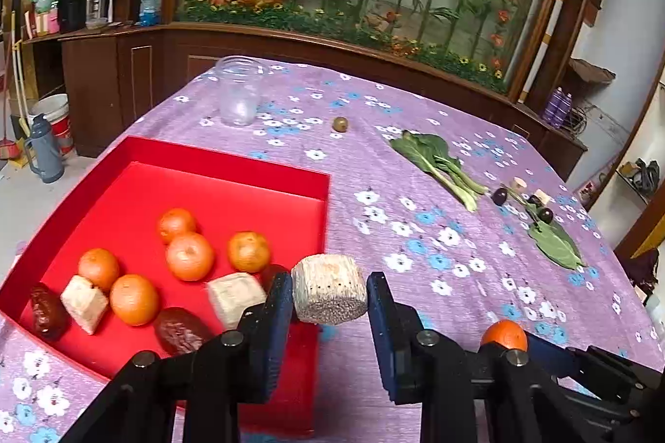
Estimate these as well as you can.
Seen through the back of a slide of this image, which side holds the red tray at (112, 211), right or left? Right
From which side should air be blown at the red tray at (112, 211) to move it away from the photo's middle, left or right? Right
